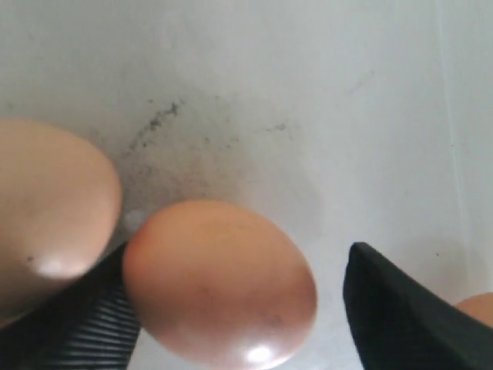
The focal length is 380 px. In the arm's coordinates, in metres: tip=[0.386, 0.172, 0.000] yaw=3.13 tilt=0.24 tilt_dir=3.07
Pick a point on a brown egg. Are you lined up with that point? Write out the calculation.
Brown egg: at (221, 289)
Spot straight below the gripper: (243, 268)
Gap right in the picture ≈ -0.012 m
Gap up in the picture ≈ 0.015 m (as if seen from straight overhead; perspective puts the point's pixel below the landing spot)
Picture right, in the arm's axes = (cos(yaw), sin(yaw)) = (cos(3.13), sin(3.13)) = (-1.000, 0.012)
Picture up, in the arm's axes = (-sin(yaw), cos(yaw)) = (-0.012, -1.000)
Move = gap right × picture right + gap up × picture up = -0.012 × (-1.000, 0.012) + 0.015 × (-0.012, -1.000) = (0.012, -0.015) m
Target = tip + move = (0.386, 0.172) + (0.012, -0.015) = (0.398, 0.157) m
Distance to move = √(0.012² + (-0.015)²) = 0.019 m
Lined up (within 0.02 m)? 0.019 < 0.02, so yes
